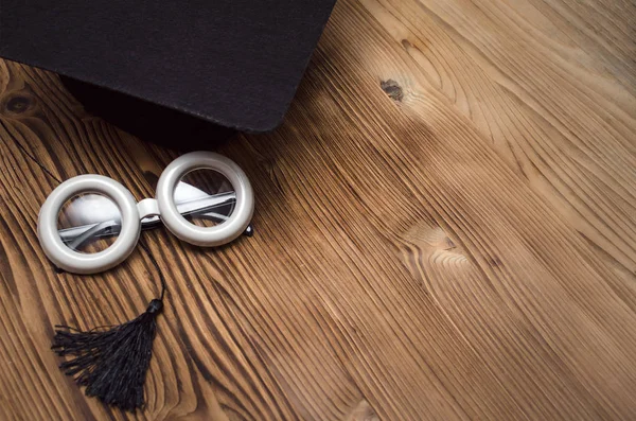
Find the depth of the black tassel. Answer in cm.
59.6 cm
What gripper opening do I need for the black tassel (cm)?
5.8 cm
What is the maximum extent of the novelty glasses (cm)?
14.3 cm
Tell me how far it is between the novelty glasses at (120,220) and the black tassel at (111,358). Answer in cm.
9.1 cm
